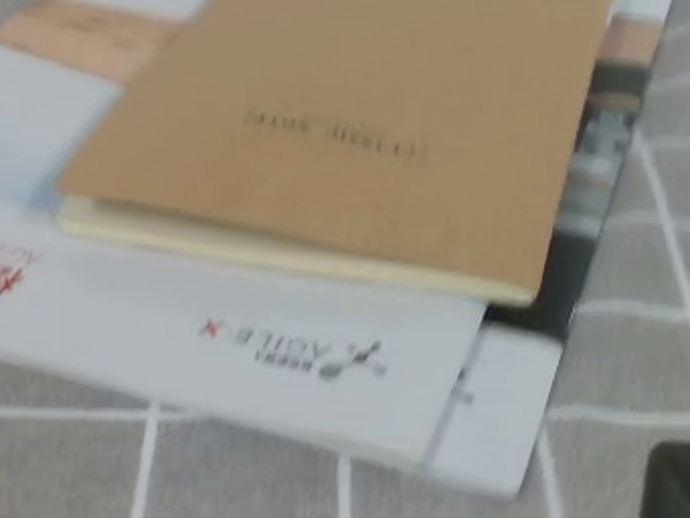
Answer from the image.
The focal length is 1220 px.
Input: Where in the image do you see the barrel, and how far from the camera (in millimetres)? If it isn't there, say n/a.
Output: n/a
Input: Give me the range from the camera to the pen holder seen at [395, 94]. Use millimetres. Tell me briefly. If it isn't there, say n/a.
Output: n/a
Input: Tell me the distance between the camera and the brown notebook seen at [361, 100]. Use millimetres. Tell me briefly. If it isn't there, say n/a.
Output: About 394 mm.
